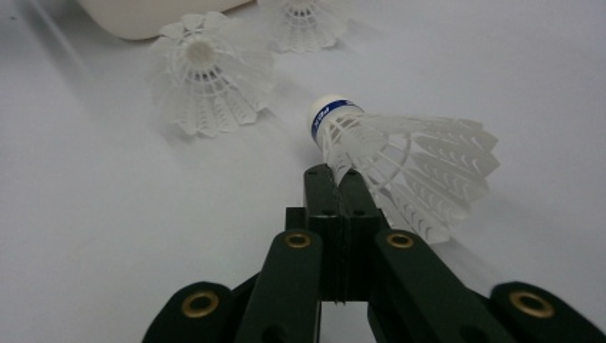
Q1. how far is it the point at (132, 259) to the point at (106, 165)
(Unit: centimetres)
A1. About 6.1 cm

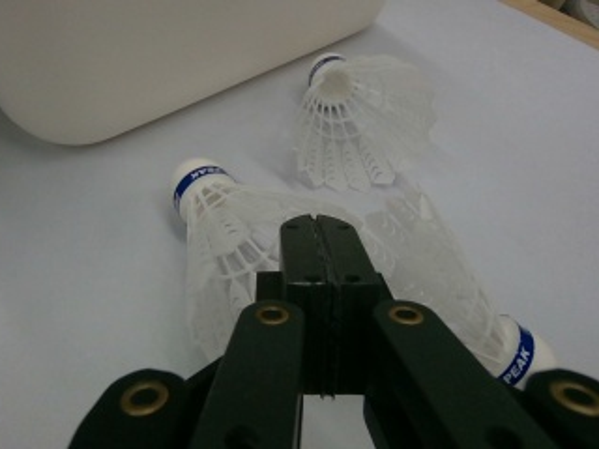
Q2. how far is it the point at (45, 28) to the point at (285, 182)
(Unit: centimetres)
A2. About 11.0 cm

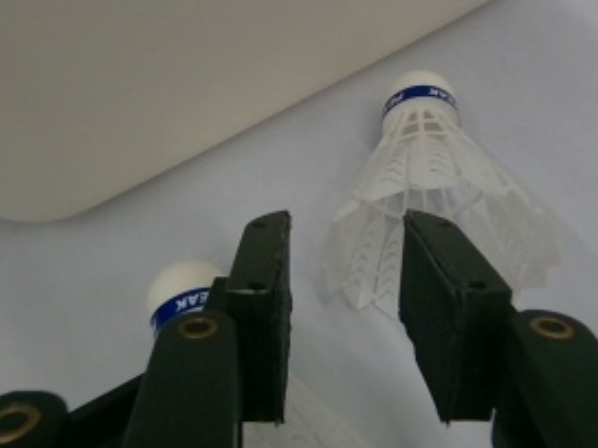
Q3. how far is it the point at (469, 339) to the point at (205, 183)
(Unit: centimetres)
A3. About 12.2 cm

